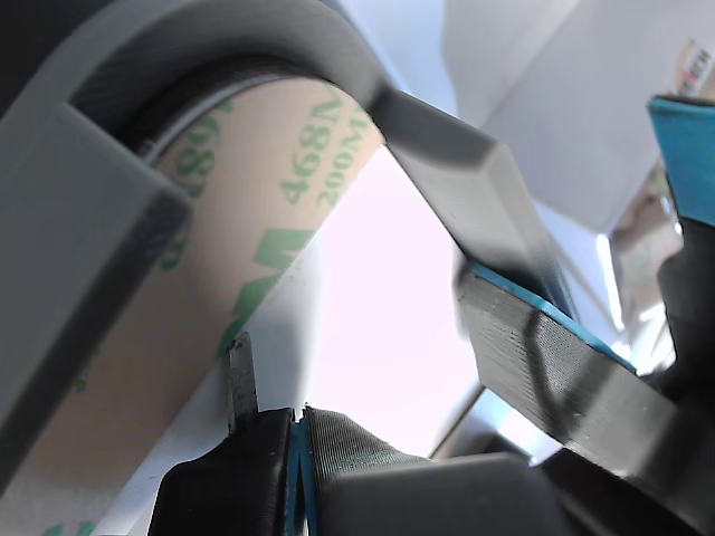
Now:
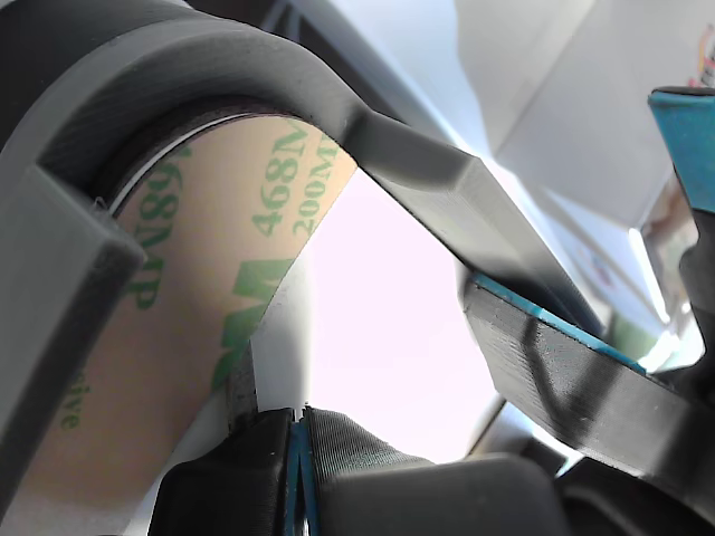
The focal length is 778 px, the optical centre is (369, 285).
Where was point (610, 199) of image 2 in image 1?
[580, 203]
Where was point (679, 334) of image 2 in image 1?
[631, 343]
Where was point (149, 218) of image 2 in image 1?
[184, 173]
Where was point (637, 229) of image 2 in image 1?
[605, 235]
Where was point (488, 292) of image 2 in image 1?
[487, 281]
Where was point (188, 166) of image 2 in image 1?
[227, 123]
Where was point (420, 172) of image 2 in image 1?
[447, 153]
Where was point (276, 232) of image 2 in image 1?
[301, 201]
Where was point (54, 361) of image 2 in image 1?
[88, 315]
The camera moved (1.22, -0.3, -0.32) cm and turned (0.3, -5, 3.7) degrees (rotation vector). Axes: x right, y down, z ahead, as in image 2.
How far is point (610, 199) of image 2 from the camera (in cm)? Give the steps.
Match in image 1: (580, 203)
Lens distortion: too large to triangulate
Depth ≈ 30.2 cm
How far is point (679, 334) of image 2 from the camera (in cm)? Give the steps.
Match in image 1: (631, 343)
Lens distortion: too large to triangulate
Depth ≈ 42.5 cm
